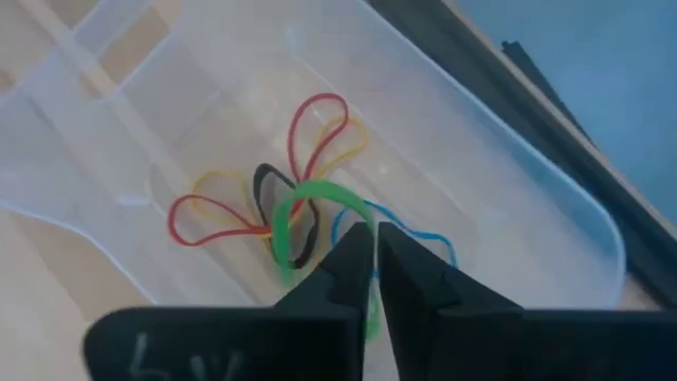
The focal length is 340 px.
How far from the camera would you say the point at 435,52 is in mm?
196

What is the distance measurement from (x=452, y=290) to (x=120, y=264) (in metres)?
0.192

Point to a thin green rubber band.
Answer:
[307,206]

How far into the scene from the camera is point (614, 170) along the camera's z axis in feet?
0.594

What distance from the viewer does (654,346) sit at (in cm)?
3.5

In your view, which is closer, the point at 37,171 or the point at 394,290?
the point at 394,290

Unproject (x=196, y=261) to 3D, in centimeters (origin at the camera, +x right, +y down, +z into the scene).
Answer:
(-7.8, 4.1, 19.1)

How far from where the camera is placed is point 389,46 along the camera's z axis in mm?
200

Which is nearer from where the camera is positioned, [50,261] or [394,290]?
[394,290]

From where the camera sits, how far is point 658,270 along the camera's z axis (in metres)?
0.177

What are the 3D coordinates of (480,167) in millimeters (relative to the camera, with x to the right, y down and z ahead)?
(80, -11, 190)

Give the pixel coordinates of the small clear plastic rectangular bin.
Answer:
[508,201]

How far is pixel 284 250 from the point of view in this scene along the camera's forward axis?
0.187m

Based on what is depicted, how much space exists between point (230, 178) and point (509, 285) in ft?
0.537

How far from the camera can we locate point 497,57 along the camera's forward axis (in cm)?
19.1

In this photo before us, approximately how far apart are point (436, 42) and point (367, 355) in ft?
0.579

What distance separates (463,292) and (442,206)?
12.6cm

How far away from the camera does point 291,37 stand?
0.666 ft

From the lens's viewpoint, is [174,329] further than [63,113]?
No
